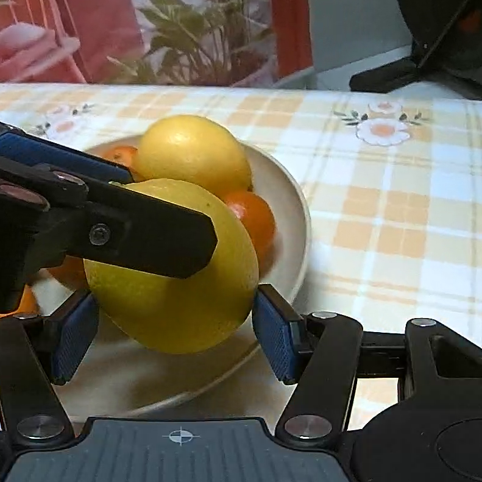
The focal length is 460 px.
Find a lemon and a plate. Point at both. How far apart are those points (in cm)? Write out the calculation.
Lemon: at (194, 150), depth ~ 22.8 cm
Plate: at (123, 378), depth ~ 18.5 cm
Difference in the image plane ~ 10.7 cm
Depth difference = 22.8 - 18.5 = 4.3 cm
Straight-line distance = sqrt(difference in the image plane**2 + depth difference**2) = sqrt(10.7**2 + 4.3**2) = 11.5 cm
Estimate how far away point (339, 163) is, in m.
0.272
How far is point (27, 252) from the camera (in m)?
0.067
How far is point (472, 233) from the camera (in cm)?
20.0
